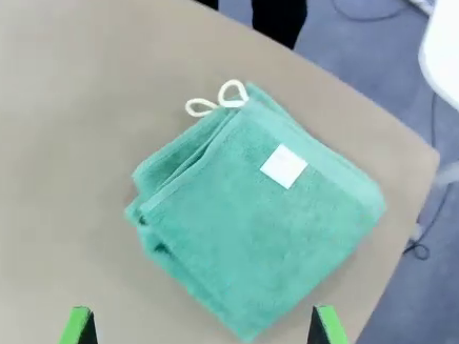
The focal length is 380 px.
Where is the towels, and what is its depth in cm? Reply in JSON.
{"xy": [257, 216], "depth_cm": 34.2}
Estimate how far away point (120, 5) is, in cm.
40.6
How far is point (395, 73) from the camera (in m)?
1.341
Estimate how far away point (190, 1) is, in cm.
40.6
